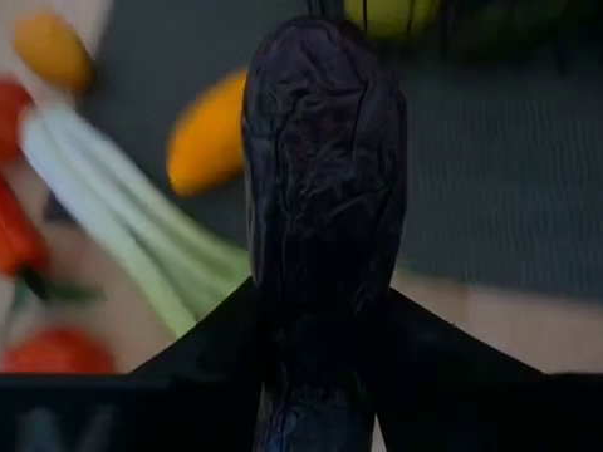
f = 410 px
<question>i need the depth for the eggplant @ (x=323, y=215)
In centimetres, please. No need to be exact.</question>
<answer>About 8cm.</answer>
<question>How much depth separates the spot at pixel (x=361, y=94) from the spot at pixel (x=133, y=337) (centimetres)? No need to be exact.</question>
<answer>About 22cm.</answer>
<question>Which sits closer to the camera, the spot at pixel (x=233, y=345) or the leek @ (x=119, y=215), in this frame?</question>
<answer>The spot at pixel (x=233, y=345).</answer>
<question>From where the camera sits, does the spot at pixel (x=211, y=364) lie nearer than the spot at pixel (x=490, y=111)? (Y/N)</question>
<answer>Y.</answer>
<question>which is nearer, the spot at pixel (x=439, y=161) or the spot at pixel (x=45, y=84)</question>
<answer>The spot at pixel (x=439, y=161).</answer>
